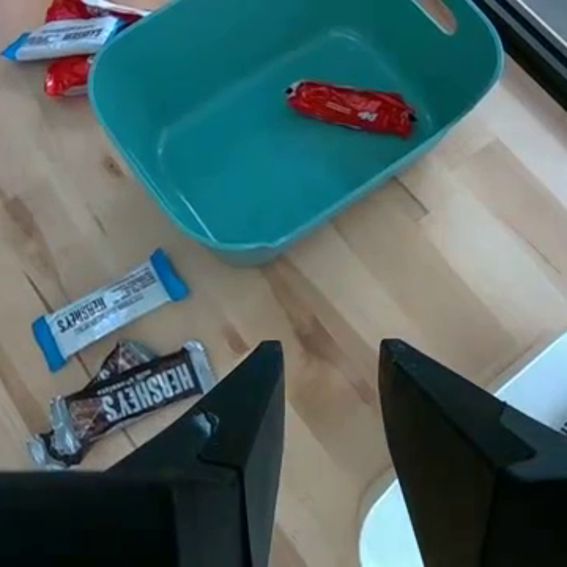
In this image, the teal basket at pixel (x=251, y=170) sits on the gripper's left.
Measured against the claw, the candy at pixel (x=372, y=111) lies right.
To point right at the candy at pixel (x=372, y=111), the image-frame shift for the gripper is up.
